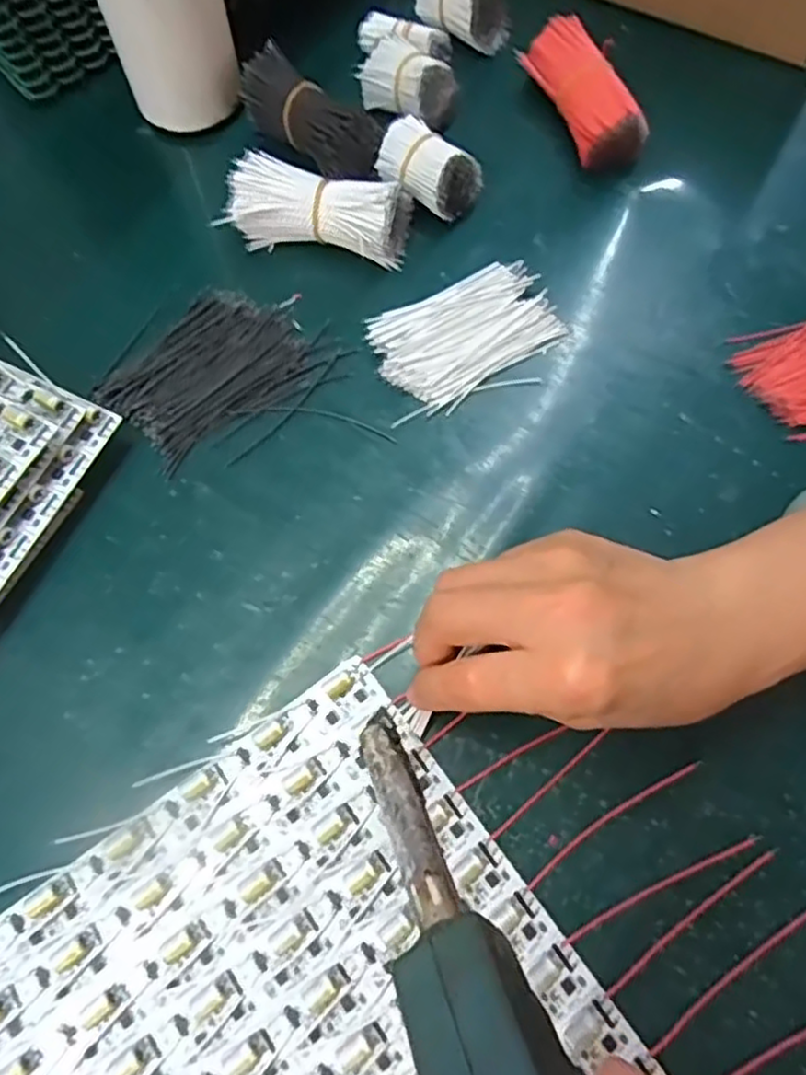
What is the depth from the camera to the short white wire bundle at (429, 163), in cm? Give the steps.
Opposite edges: (383, 137), (477, 200)
Real span across the line of sight ~ 6.2 cm
Span in pixels = sqrt((477 - 383)**2 + (200 - 137)**2) = 113 px
Focal length ~ 700 px
Depth = focal length * real span / span in pixels = 700 * 6.2 / 113 = 38.4 cm
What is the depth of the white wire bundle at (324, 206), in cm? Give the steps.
Opposite edges: (228, 194), (408, 236)
Real span across the line of sight ~ 9.9 cm
Span in pixels = sqrt((408 - 228)**2 + (236 - 194)**2) = 185 px
Depth = focal length * real span / span in pixels = 700 * 9.9 / 185 = 37.5 cm
